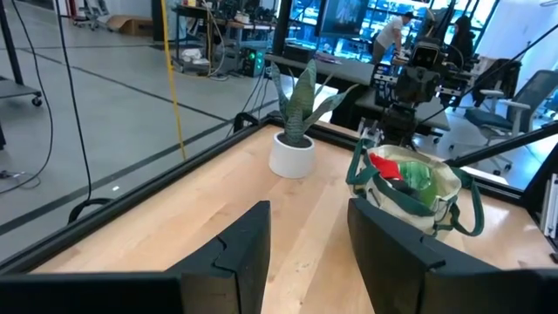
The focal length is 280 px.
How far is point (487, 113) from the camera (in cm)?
336.4
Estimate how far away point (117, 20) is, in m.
5.657
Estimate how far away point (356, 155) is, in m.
0.488
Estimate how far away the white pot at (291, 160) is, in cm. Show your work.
True size ~ 9.8 cm
Edge pixels: (271, 153), (314, 159)
Size in pixels = sqrt((314 - 271)**2 + (159 - 153)**2) = 43 px
Depth = focal length * true size / size in pixels = 280 * 9.8 / 43 = 63.8 cm
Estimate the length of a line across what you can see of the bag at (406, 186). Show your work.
True size ~ 21.2 cm
Edge pixels: (351, 164), (483, 218)
Size in pixels = sqrt((483 - 351)**2 + (218 - 164)**2) = 143 px
